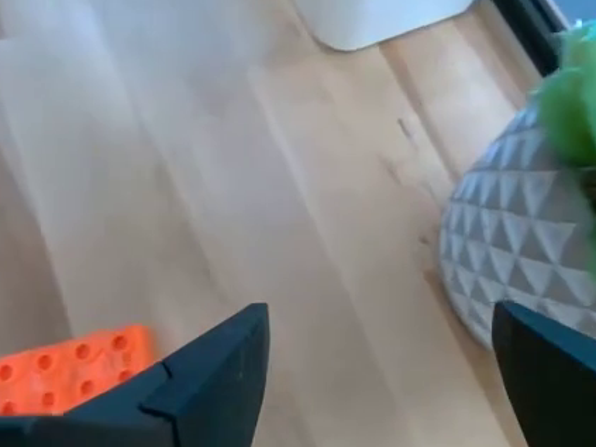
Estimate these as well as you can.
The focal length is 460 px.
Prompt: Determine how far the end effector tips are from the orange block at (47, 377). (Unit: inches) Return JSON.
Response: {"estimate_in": 6.7}

